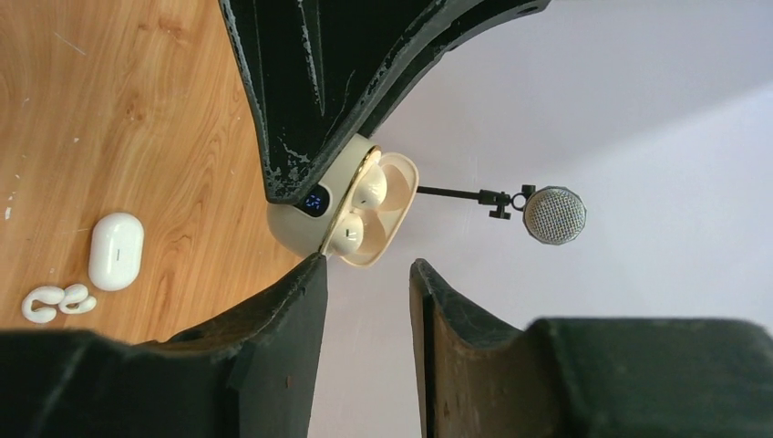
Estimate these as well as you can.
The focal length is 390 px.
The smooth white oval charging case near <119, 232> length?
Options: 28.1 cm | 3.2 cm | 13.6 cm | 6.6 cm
6.6 cm
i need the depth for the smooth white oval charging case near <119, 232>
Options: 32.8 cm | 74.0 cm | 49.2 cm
32.8 cm
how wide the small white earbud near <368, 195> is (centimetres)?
1.5 cm.
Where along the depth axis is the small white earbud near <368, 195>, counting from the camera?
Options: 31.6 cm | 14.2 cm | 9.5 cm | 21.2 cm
14.2 cm
